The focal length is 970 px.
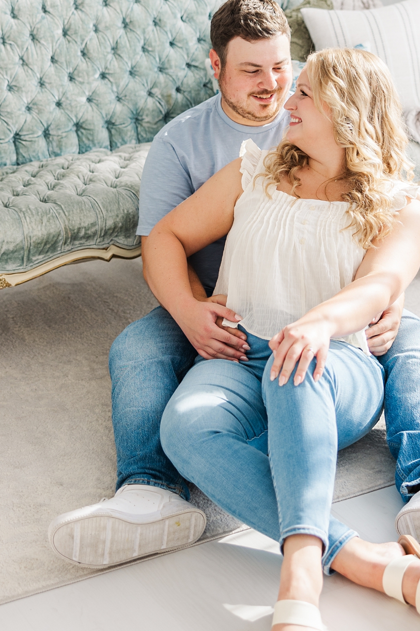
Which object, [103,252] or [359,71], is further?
[103,252]

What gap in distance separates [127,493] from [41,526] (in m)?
0.21

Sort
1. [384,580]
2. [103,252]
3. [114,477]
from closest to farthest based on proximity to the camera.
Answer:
[384,580] < [114,477] < [103,252]

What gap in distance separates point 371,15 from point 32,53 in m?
1.08

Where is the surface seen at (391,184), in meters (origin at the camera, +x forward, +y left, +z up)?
(1.81, -0.34, 0.25)

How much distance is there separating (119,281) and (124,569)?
1.41 metres

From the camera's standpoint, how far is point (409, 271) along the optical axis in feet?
5.78

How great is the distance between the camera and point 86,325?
2.69 metres

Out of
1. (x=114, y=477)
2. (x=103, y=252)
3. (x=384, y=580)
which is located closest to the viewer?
(x=384, y=580)

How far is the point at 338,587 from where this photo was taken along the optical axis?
1.63m

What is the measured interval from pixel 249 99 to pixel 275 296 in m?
0.54

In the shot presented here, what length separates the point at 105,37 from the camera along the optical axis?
2884mm

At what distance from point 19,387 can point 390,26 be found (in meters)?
1.63

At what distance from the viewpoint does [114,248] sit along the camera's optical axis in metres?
2.51

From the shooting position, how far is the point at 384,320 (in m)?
1.86

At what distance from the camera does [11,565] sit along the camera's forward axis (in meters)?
1.73

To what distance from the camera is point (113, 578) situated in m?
1.70

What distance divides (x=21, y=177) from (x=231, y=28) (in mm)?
847

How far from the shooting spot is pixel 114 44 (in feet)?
9.51

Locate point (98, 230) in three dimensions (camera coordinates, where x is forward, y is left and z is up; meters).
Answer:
(2.46, 0.28, 0.21)

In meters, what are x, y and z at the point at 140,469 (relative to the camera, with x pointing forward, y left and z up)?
(1.81, 0.13, -0.28)

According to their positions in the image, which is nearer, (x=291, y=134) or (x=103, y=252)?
(x=291, y=134)
